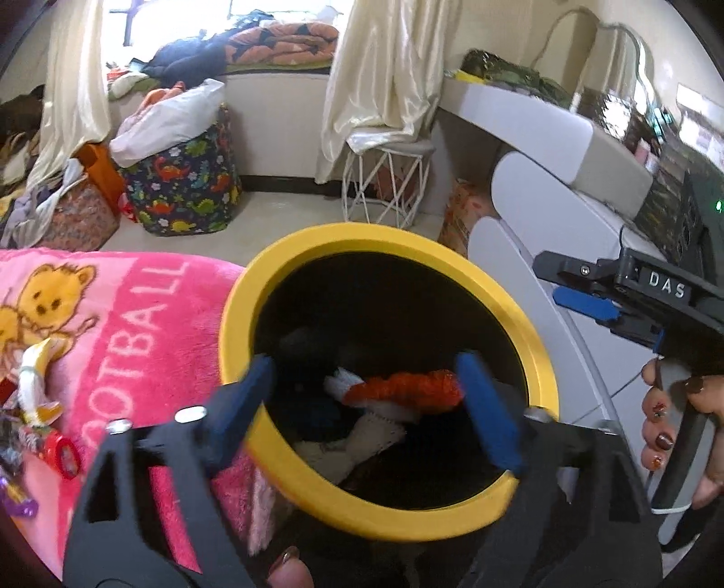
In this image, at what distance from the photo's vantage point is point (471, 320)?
28.6 centimetres

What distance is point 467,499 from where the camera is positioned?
124 millimetres

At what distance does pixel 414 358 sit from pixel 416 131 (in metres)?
0.902

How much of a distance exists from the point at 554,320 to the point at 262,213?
1220 mm

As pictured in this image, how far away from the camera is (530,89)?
75.9 centimetres

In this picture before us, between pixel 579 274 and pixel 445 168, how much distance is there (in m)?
1.313

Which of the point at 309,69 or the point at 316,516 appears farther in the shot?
the point at 309,69

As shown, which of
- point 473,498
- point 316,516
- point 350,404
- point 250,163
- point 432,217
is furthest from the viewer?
point 432,217

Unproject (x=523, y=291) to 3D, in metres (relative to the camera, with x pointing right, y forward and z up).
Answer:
(0.353, 0.537, -0.009)

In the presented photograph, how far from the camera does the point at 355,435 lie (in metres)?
0.304

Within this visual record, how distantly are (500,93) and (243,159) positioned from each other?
1.186 meters

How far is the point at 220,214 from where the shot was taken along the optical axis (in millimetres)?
1042

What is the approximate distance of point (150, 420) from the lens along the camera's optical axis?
0.451ft

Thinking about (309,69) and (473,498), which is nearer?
(473,498)

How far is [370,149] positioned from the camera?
3.394 ft

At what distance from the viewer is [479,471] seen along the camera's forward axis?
0.559ft

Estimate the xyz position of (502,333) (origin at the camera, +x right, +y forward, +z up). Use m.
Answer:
(0.142, 0.256, -0.046)
